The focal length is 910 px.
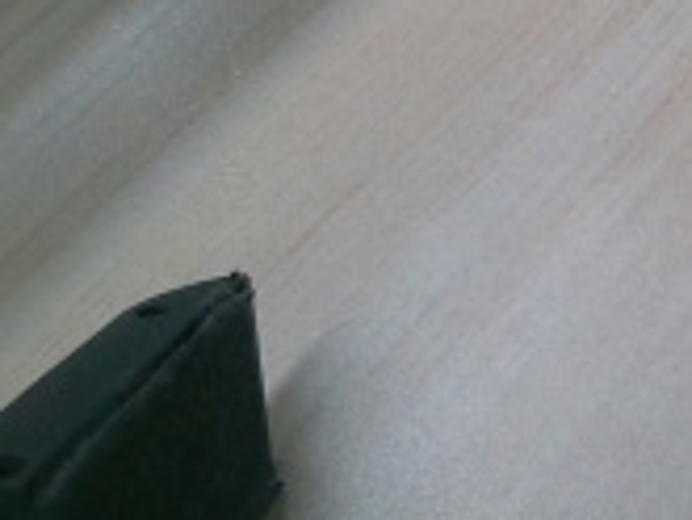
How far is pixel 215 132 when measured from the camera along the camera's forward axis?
0.138 meters

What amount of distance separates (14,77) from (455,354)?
8.1 cm

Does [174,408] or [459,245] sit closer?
[174,408]

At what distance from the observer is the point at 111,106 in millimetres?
144

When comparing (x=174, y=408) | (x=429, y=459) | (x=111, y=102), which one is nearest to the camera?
(x=174, y=408)

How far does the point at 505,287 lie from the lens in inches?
4.61

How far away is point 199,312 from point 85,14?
0.085 m

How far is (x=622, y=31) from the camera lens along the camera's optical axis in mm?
133

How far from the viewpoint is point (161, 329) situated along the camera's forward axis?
0.082m

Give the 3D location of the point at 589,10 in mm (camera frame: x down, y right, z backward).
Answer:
(-39, 37, -136)

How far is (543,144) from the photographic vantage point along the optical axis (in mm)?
126

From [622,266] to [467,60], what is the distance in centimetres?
4.1

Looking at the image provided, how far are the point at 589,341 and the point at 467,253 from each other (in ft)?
0.067

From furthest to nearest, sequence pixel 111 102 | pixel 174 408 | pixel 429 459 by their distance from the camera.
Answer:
pixel 111 102 → pixel 429 459 → pixel 174 408

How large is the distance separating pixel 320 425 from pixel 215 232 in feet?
0.094

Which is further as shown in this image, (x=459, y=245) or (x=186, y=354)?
(x=459, y=245)

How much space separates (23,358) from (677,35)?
0.097 meters

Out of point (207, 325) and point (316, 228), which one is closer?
point (207, 325)

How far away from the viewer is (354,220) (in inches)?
4.98

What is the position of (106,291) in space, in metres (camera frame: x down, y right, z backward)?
(0.004, -0.026, -0.113)

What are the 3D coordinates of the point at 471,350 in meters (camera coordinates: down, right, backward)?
(0.011, 0.016, -0.114)

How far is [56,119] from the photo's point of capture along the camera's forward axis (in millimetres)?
144

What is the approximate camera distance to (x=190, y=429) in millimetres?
80
